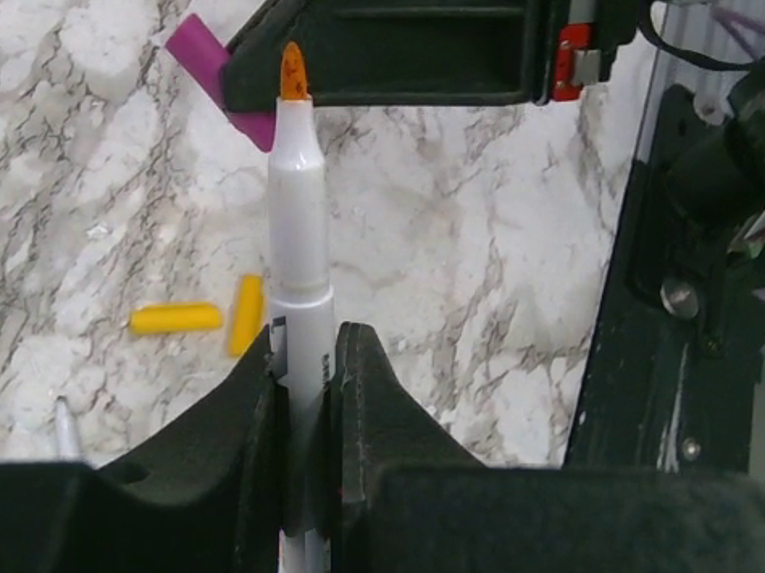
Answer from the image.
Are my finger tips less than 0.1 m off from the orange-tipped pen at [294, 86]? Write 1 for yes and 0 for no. 1
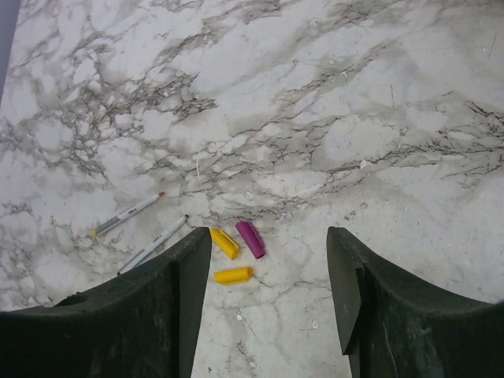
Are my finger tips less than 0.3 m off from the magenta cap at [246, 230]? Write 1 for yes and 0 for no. 1
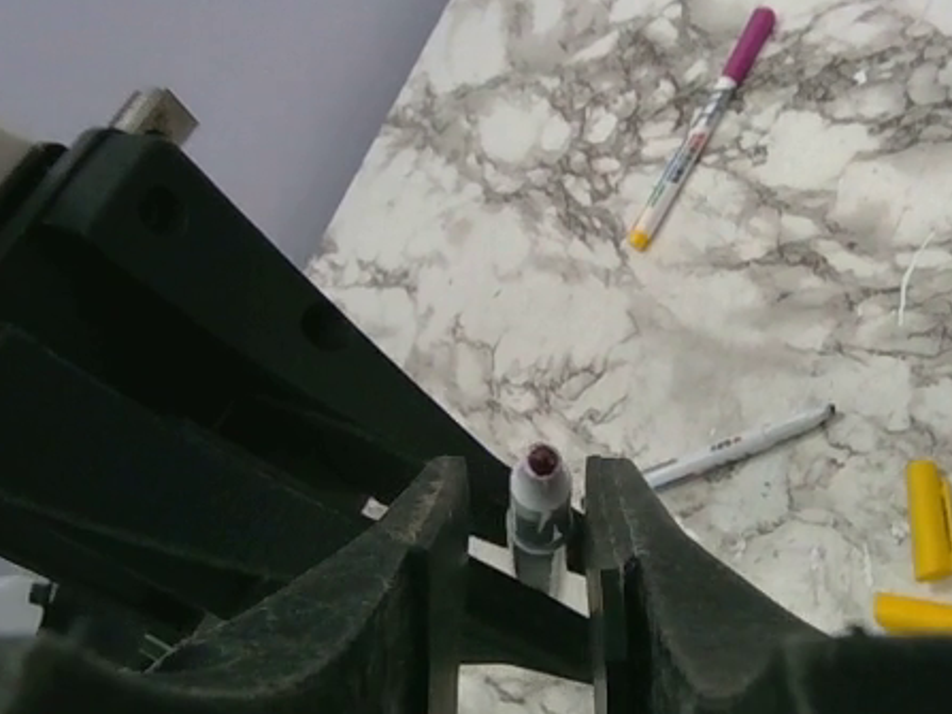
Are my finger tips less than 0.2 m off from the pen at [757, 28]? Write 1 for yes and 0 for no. 0
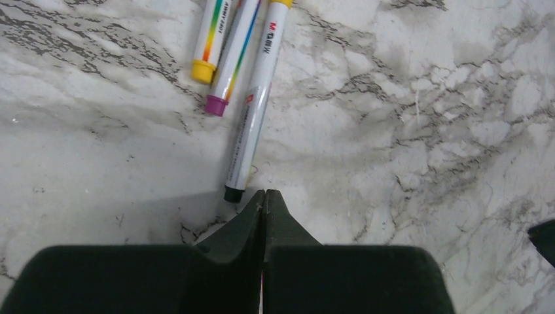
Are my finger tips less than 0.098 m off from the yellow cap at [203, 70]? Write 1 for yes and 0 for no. 1
